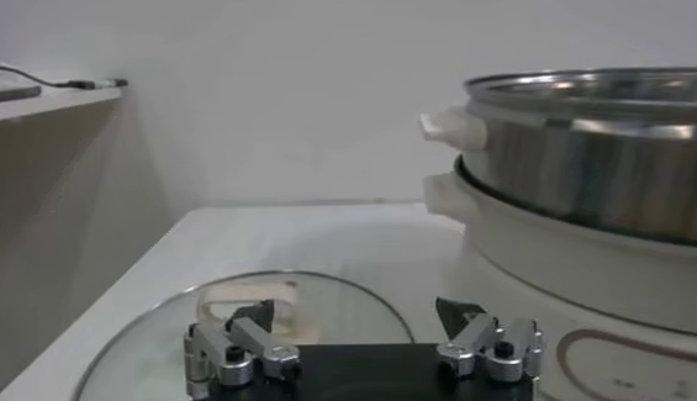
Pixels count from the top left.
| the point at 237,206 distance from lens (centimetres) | 72 |
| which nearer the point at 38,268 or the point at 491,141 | point at 491,141 |
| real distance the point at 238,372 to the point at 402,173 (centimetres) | 58 |
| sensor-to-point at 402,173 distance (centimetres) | 70 |
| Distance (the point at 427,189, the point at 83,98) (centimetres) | 52 |
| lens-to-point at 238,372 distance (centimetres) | 15 |
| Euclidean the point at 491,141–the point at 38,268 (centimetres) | 89 |
